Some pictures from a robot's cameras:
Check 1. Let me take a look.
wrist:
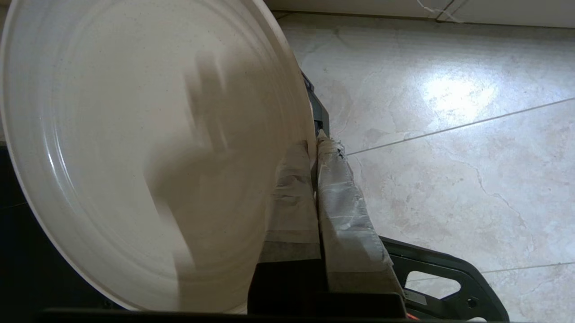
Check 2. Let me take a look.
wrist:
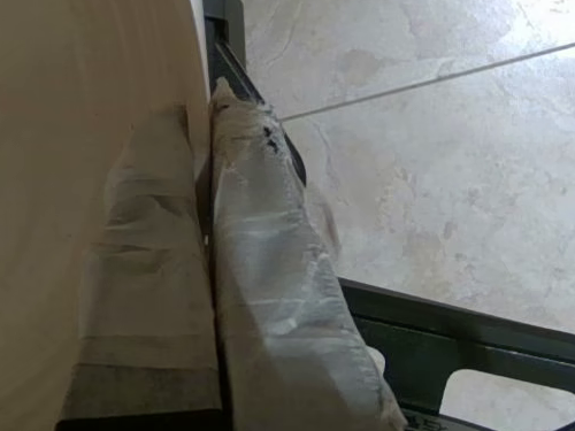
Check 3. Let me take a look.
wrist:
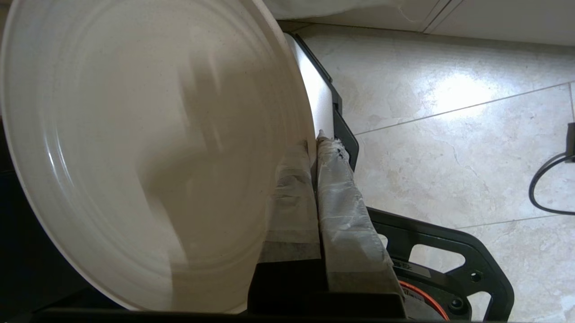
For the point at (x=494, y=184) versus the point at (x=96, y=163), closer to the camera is the point at (x=96, y=163).
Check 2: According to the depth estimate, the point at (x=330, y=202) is 27 inches from the camera.
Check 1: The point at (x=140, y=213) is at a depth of 8 inches.
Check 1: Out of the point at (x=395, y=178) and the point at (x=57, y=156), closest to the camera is the point at (x=57, y=156).
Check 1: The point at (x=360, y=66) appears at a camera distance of 24 inches.
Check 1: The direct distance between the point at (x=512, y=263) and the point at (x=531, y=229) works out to 3 inches.
